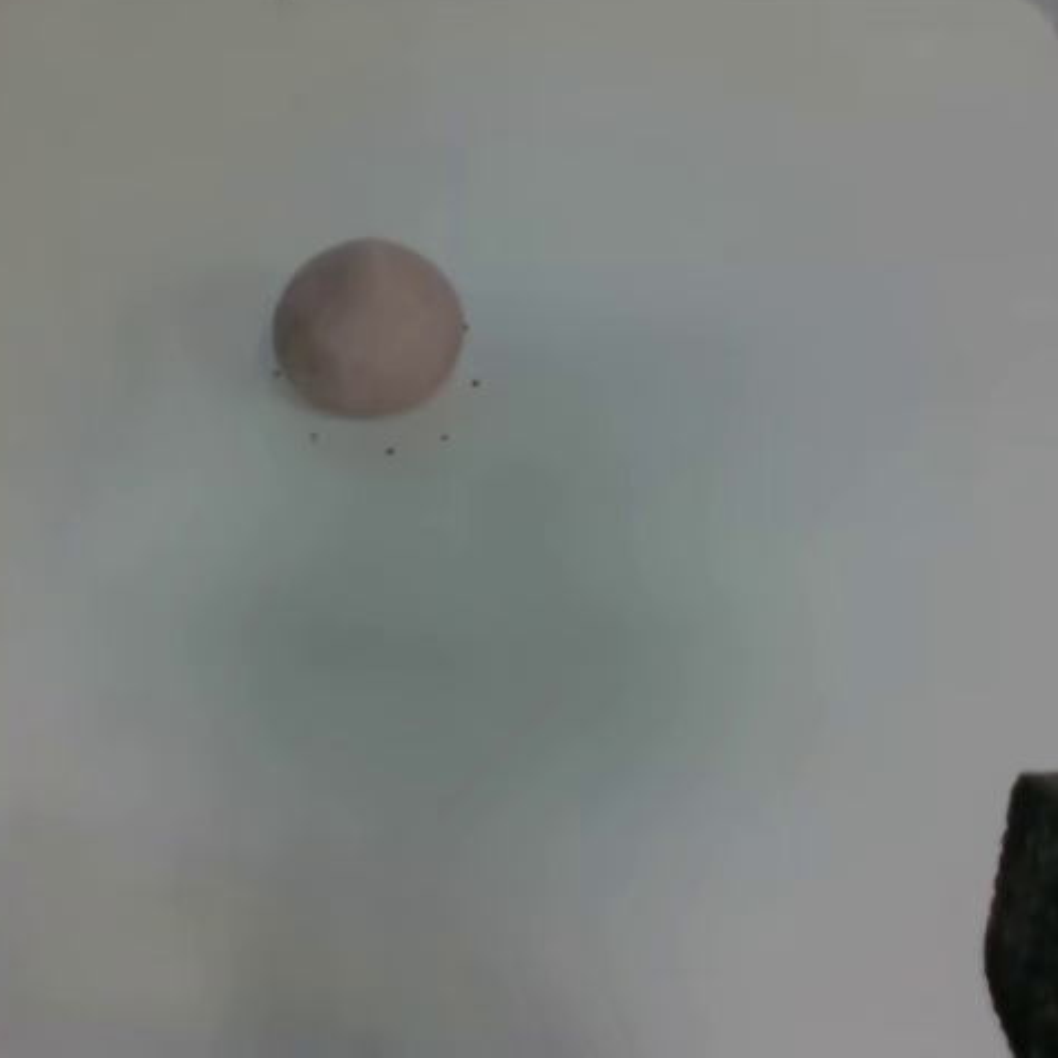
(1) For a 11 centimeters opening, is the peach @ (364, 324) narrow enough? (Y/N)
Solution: Y
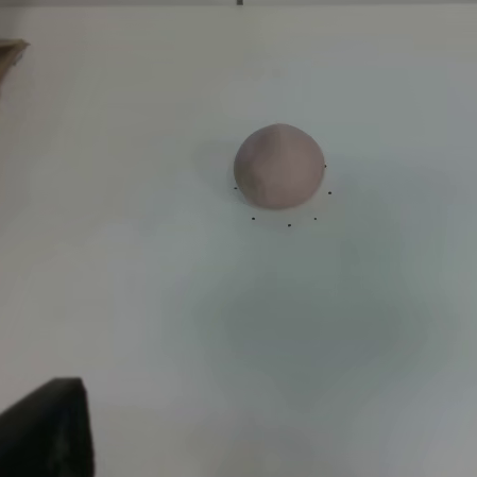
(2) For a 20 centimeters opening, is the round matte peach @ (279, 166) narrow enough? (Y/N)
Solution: Y
